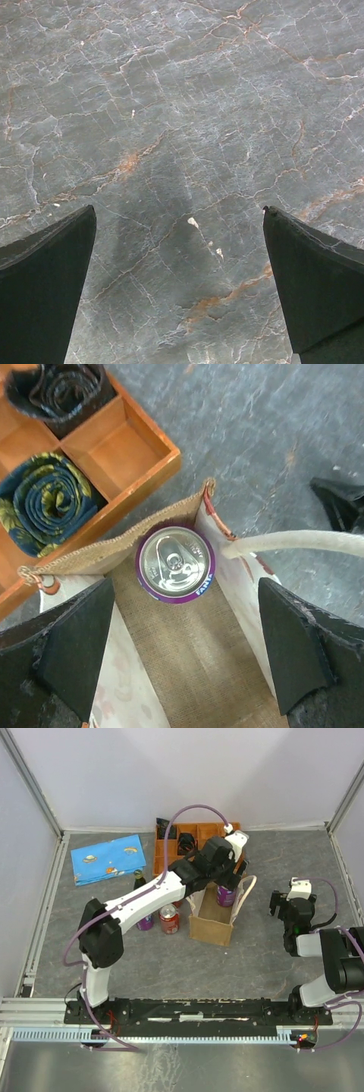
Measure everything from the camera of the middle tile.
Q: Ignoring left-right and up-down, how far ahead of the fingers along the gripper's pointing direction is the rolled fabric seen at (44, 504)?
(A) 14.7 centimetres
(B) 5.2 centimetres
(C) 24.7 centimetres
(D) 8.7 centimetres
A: (A)
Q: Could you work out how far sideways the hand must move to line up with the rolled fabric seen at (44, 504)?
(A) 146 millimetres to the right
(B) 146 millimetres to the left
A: (B)
